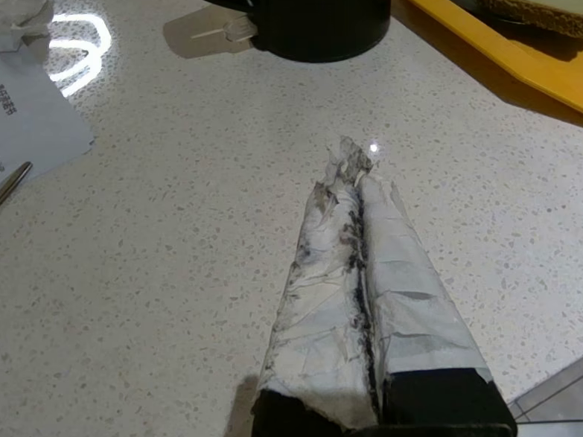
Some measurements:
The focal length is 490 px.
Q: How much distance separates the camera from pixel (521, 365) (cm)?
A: 27.3 centimeters
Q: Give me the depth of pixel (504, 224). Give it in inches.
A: 13.0 inches
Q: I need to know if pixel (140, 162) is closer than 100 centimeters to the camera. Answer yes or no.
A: yes
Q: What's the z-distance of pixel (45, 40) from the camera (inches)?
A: 20.4 inches
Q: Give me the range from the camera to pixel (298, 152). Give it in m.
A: 0.386 meters
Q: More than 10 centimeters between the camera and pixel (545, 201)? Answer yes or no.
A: yes
